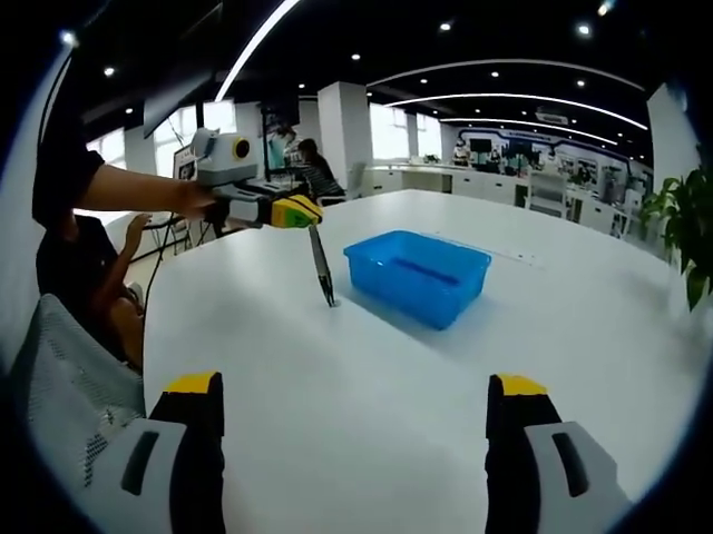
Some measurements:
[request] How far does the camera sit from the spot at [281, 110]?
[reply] 58.5 inches.
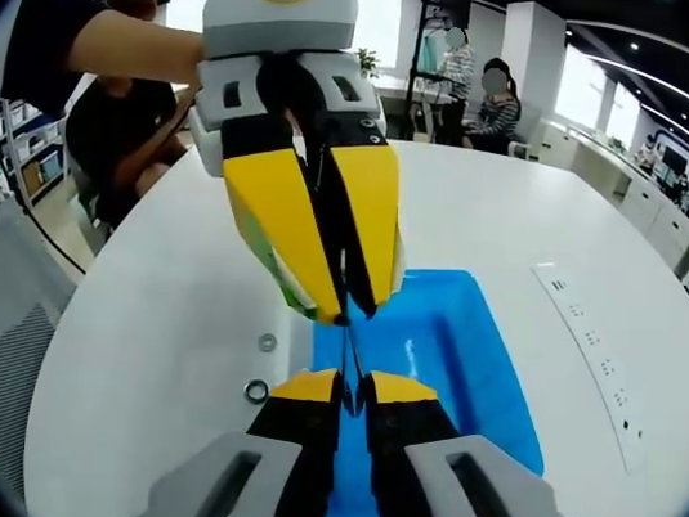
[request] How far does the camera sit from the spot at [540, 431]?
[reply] 5.5 inches.
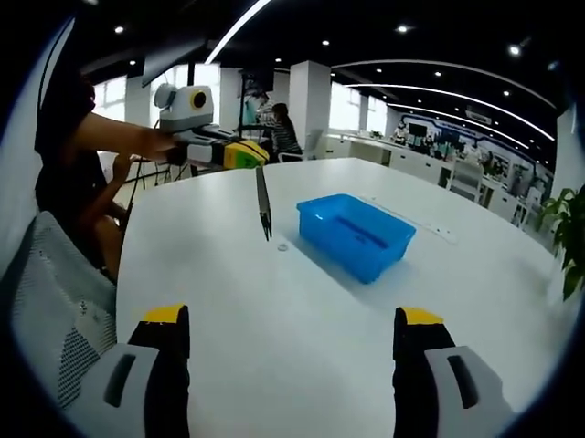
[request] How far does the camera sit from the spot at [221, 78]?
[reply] 123.4 inches.
